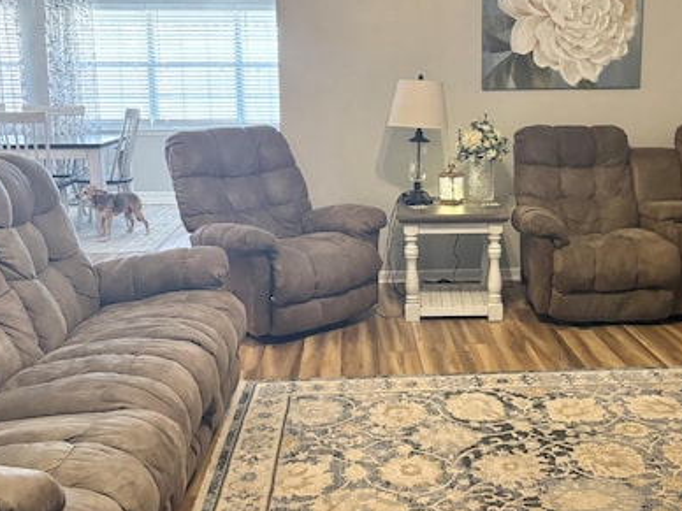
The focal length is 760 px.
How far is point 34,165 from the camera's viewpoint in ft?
9.95

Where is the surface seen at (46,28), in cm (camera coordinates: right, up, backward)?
(-301, 235, -803)

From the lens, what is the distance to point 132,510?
71.5 inches

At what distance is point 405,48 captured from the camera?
468 cm

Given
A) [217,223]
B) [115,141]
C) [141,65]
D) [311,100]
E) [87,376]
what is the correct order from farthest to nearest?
[141,65] → [115,141] → [311,100] → [217,223] → [87,376]

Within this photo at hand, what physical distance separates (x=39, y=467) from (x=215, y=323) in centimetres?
108

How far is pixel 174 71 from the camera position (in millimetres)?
8276

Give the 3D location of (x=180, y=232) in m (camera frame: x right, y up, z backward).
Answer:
(-1.41, 0.21, -6.90)

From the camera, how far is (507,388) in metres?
3.25

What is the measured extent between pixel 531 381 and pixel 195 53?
6.10m

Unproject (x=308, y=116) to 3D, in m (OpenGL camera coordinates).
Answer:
(-0.20, 0.88, -4.79)

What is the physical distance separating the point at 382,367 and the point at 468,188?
4.60 ft

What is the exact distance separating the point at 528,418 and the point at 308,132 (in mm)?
2514

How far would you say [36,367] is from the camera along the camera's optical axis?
246 cm

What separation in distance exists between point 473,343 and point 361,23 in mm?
2135

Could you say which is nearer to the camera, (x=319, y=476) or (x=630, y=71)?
(x=319, y=476)

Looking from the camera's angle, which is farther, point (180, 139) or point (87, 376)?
point (180, 139)

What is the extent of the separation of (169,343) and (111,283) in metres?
0.68

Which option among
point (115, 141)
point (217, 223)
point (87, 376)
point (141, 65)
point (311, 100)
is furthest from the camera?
point (141, 65)

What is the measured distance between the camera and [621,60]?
4608 mm

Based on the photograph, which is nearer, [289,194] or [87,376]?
[87,376]

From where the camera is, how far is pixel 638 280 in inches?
153

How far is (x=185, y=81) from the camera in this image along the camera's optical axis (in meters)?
8.31
